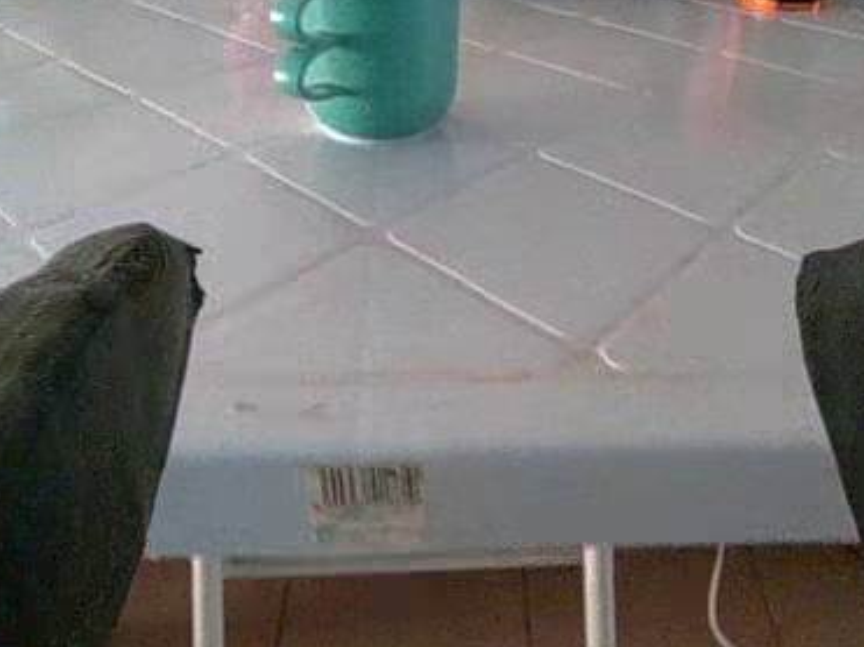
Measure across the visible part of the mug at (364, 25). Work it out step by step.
Actual span ~ 8.8 cm
Endpoints: (273, 25), (459, 25)
Span in the image = 459 - 273 = 186 px
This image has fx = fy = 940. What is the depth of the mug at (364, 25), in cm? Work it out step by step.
Depth = focal length * actual span / span in the image = 940 * 8.8 / 186 = 44.5 cm
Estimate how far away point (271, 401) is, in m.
0.276
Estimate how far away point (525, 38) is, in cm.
62.9
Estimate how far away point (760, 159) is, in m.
0.441
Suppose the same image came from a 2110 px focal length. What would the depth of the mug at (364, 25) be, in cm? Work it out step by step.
Depth = focal length * actual span / span in the image = 2110 * 8.8 / 186 = 99.8 cm
